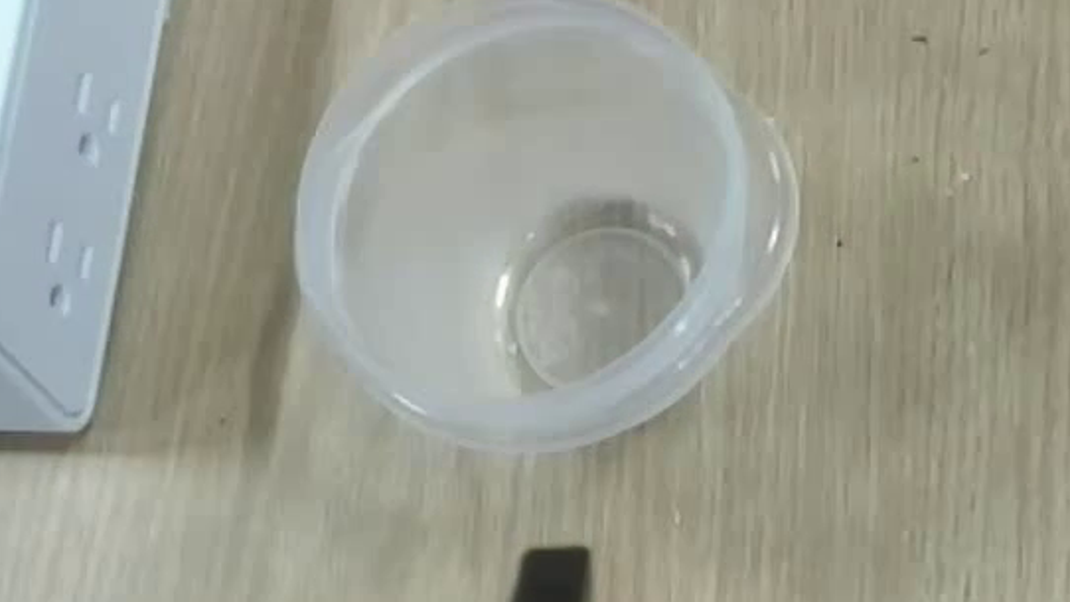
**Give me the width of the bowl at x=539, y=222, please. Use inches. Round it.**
4 inches or so.

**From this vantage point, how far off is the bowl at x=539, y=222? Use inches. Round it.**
Around 13 inches.

